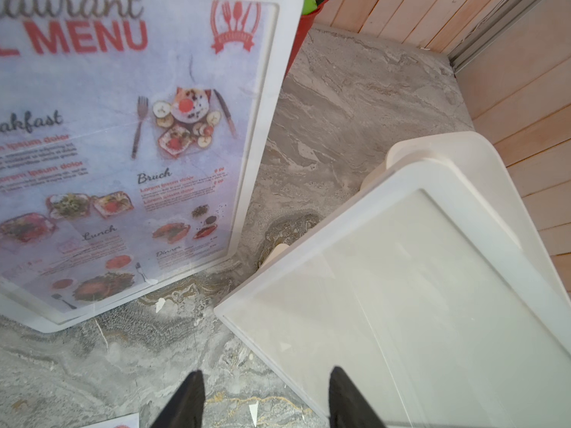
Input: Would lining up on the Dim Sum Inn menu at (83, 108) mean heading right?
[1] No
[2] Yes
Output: 1
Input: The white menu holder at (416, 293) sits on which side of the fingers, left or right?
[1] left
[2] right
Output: 2
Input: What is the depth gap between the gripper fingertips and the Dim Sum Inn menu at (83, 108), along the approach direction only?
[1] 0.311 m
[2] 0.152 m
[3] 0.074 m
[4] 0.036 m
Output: 4
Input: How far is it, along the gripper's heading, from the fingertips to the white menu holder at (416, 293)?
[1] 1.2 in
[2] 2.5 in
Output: 1
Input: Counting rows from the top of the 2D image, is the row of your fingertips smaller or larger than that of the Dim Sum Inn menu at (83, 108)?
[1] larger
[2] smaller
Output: 1
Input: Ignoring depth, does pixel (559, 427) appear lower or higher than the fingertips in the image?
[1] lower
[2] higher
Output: 1
